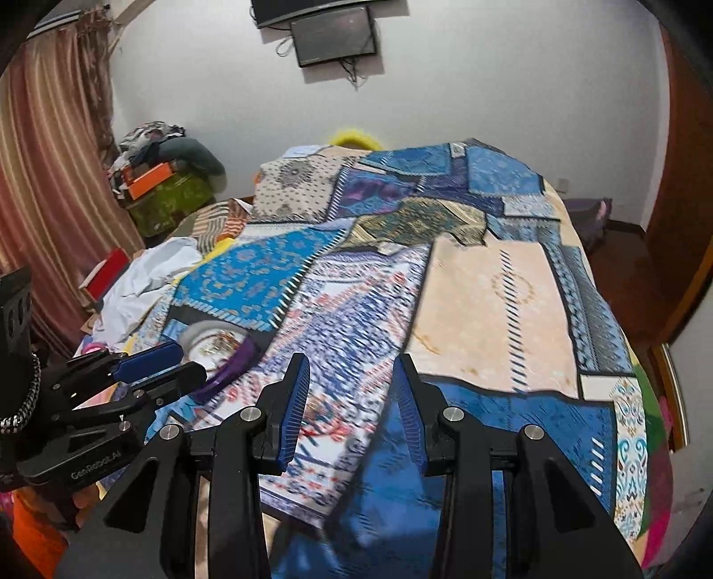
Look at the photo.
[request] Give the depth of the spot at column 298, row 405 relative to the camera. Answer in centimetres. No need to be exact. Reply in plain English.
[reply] Around 9cm.
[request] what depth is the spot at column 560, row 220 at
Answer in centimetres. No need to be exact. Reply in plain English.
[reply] Somewhere near 42cm.
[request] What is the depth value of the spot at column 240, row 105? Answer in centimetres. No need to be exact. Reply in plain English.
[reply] 124cm.
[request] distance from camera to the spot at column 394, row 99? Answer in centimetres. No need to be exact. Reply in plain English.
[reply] It's 113cm away.
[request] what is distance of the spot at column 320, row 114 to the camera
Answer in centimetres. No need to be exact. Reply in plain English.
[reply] About 125cm from the camera.
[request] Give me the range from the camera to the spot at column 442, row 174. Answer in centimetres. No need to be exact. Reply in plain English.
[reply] I'd estimate 65cm.
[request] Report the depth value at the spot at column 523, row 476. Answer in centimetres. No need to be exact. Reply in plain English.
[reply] 5cm.
